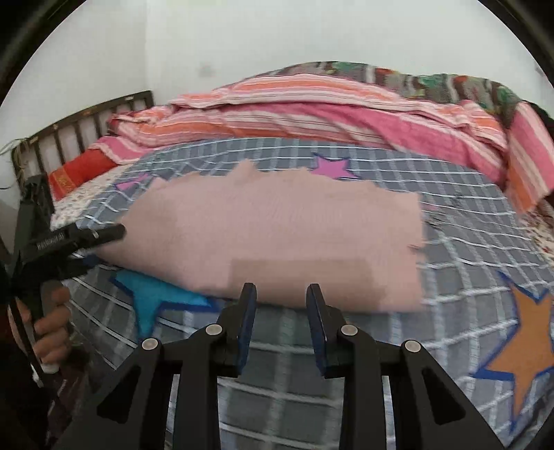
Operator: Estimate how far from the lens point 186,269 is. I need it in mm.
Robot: It's about 183 mm away.
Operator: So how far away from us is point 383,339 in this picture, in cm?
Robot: 13 cm or so.
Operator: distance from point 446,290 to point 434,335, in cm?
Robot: I'd say 5 cm.
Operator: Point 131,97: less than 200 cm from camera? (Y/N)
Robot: Y
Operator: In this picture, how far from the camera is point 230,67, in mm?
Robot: About 746 mm.
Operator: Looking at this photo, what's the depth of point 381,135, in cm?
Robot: About 42 cm.
